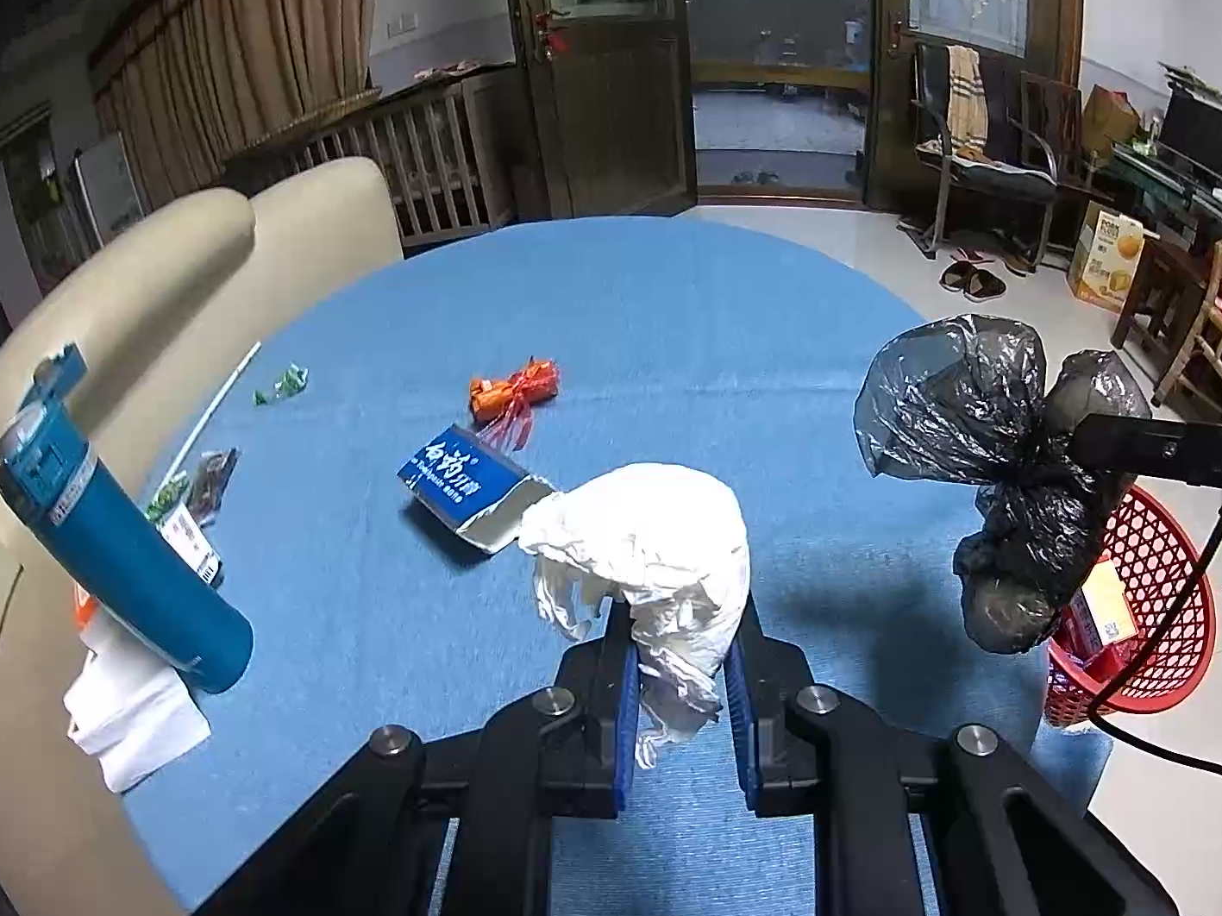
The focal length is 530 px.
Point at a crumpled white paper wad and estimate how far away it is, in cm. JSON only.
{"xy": [650, 537], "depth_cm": 9.9}
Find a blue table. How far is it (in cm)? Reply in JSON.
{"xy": [676, 322], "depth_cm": 47.6}
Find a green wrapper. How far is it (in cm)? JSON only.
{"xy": [284, 384], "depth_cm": 46.1}
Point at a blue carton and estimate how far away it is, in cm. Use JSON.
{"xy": [469, 490], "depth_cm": 27.7}
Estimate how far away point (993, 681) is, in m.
0.225
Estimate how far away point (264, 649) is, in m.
0.252
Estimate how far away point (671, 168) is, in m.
2.189
